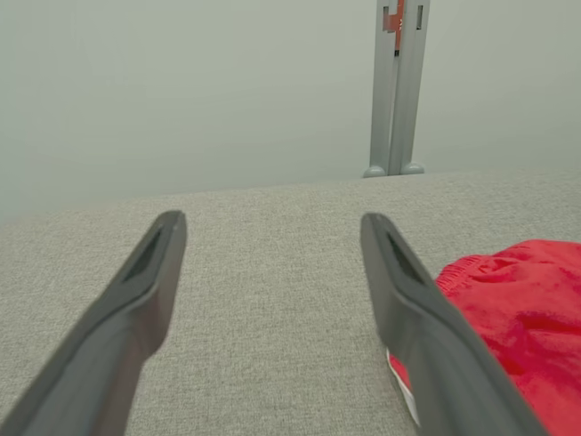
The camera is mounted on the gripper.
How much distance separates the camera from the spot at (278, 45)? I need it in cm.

I'd say 66 centimeters.

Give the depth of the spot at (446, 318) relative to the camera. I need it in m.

0.08 meters from the camera.

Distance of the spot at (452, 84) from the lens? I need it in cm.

Estimated at 71 centimeters.

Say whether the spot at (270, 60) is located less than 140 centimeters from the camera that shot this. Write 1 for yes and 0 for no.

1

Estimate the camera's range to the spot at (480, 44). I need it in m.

About 0.68 meters from the camera.

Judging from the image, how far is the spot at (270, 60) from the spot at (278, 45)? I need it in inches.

~1 inch

